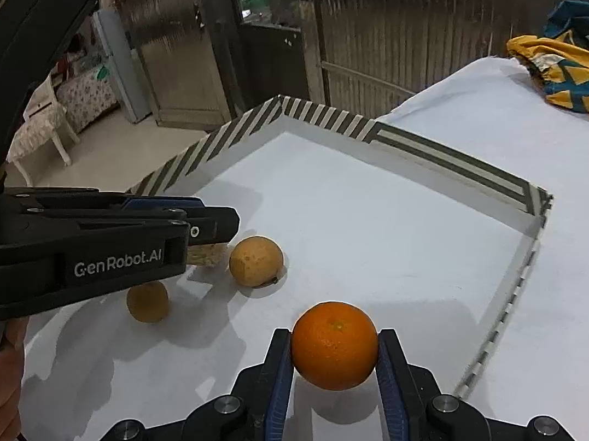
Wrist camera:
Query: What is the distance between the camera and the orange in centimeters?
Result: 10.6
Query: Could you tell me the width of the orange in centimeters?
Result: 3.0
